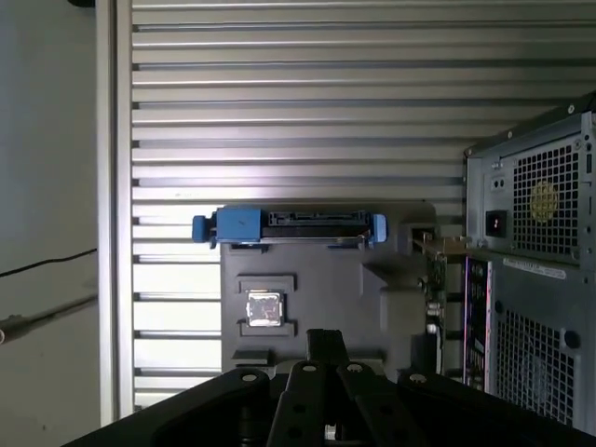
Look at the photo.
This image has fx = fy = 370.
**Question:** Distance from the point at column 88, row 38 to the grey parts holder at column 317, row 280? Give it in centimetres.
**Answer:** about 124.0 centimetres

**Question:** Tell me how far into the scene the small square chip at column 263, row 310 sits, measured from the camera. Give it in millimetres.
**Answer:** about 356 millimetres

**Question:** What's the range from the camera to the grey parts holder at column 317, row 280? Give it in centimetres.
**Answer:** about 36.5 centimetres

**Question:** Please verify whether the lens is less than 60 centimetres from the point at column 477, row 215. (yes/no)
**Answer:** yes

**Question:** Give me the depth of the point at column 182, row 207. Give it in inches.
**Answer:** about 14.8 inches

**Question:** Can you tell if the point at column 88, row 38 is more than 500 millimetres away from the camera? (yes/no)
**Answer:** yes

